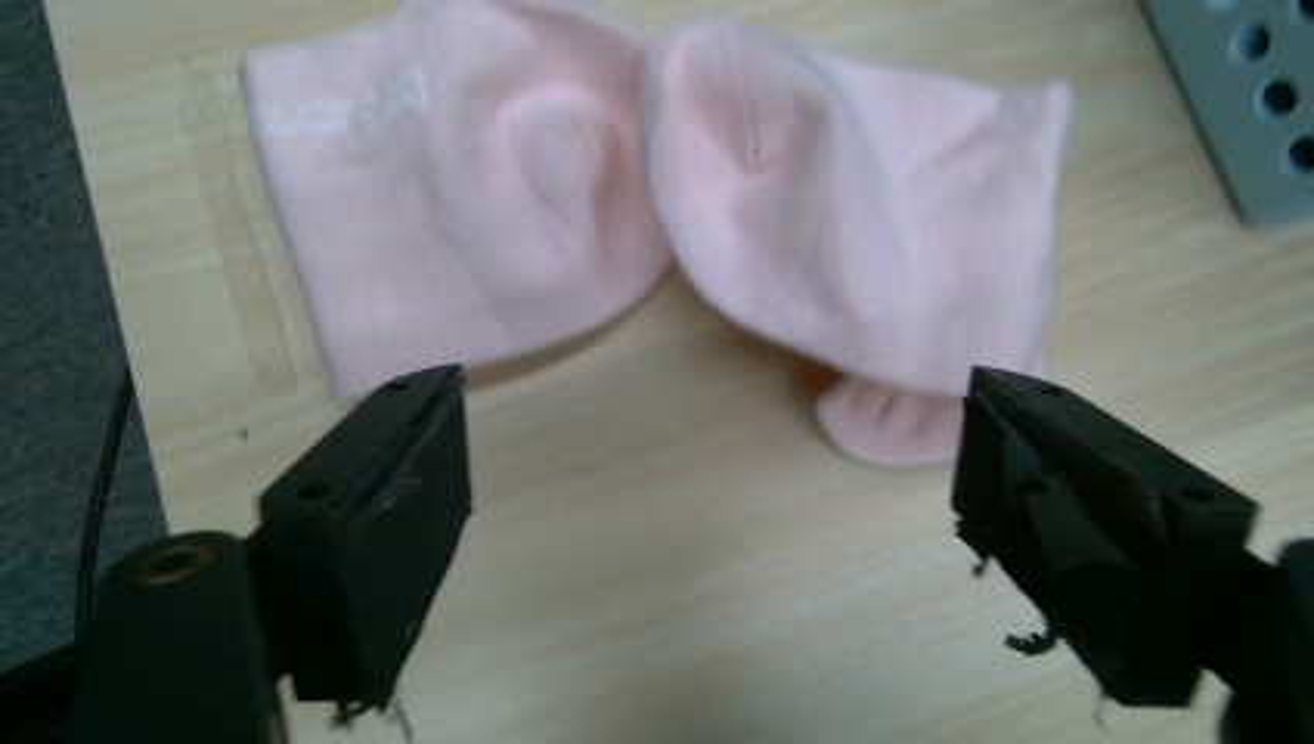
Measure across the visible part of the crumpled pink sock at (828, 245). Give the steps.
Physical size ≈ 9.1 cm
Opposite edges: (671, 231), (1048, 265)
Apparent size = √((1048 − 671)² + (265 − 231)²) = 379 px
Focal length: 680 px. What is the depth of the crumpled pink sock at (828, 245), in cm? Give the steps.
Depth = focal length × physical size ÷ apparent size = 680 × 9.1 ÷ 379 = 16.3 cm
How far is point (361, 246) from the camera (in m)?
0.157
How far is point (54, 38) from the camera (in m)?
0.169
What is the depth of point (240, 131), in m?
0.168
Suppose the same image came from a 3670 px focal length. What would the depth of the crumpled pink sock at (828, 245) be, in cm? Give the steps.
Depth = focal length × physical size ÷ apparent size = 3670 × 9.1 ÷ 379 = 88.1 cm
